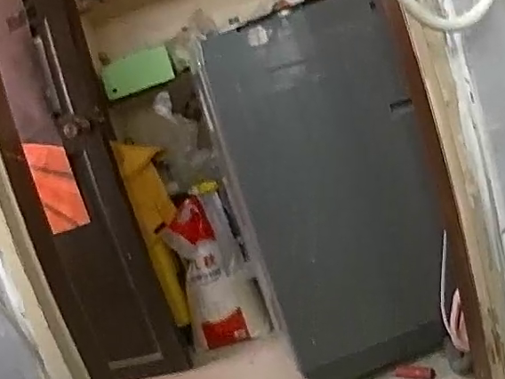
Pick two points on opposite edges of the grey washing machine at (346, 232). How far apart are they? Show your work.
Actual size ~ 82.7 cm
Edges: (282, 11), (385, 367)
Apparent size = sqrt((385 - 282)**2 + (367 - 11)**2) = 371 px
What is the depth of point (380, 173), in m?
1.15
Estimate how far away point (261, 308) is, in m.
1.76
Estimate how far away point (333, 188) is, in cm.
114.3
